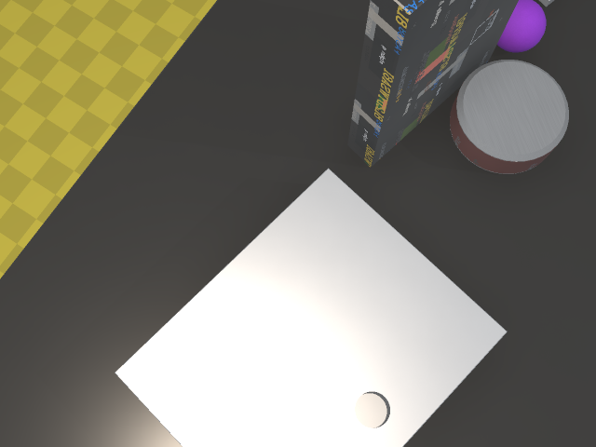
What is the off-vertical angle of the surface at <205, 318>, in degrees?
~90°
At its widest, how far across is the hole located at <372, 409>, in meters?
~0.02m
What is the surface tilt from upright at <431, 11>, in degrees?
~0°
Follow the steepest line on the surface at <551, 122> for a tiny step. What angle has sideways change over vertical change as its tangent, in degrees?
~90°
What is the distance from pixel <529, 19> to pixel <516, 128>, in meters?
~0.09m
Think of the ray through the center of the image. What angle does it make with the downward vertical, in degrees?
~17°
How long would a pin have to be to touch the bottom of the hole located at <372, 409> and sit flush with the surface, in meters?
~0.02m
